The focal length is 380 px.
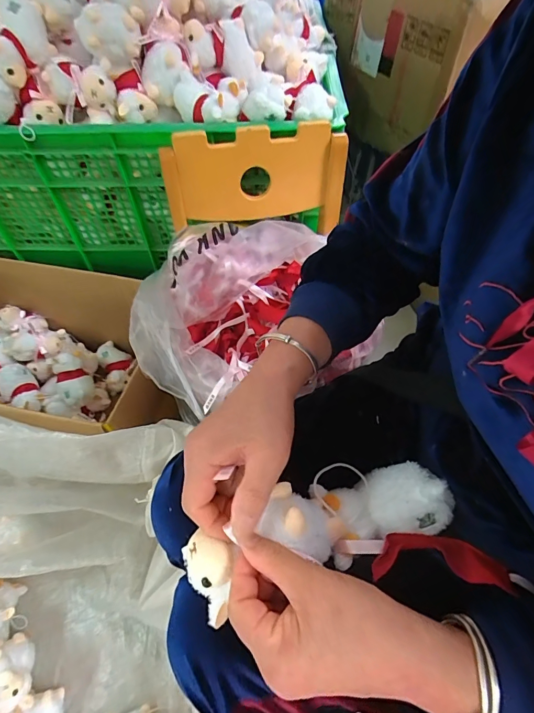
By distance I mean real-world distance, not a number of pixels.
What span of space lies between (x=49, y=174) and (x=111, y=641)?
31.67 inches

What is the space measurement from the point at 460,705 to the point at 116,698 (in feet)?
2.09

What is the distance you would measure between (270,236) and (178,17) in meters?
0.36

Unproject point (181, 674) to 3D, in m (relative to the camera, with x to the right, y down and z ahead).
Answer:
(-0.066, 0.245, 0.292)

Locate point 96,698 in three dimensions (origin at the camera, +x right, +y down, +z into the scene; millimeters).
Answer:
(-274, 547, 608)

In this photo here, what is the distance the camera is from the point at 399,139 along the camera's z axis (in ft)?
2.72

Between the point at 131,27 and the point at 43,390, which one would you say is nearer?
the point at 131,27

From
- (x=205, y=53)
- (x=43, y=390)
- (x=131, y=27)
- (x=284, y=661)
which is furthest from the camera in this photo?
(x=43, y=390)

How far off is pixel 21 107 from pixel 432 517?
0.77 meters

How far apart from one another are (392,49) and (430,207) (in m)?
0.70

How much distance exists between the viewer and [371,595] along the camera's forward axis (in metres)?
0.24

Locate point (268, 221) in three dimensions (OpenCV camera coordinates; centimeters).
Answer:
(0.2, -22.1, 62.2)

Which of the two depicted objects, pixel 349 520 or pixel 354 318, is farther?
pixel 354 318

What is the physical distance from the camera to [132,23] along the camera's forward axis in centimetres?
54.8

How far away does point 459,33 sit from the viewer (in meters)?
0.66

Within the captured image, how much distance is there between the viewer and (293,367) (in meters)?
0.31

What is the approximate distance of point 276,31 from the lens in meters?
0.64

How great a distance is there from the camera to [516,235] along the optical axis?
0.816ft

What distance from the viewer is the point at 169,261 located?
0.66 meters

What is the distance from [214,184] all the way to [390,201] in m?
0.33

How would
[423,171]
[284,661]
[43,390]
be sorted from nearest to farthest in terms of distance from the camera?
[284,661] → [423,171] → [43,390]

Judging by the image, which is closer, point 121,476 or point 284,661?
point 284,661

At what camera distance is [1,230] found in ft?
2.44
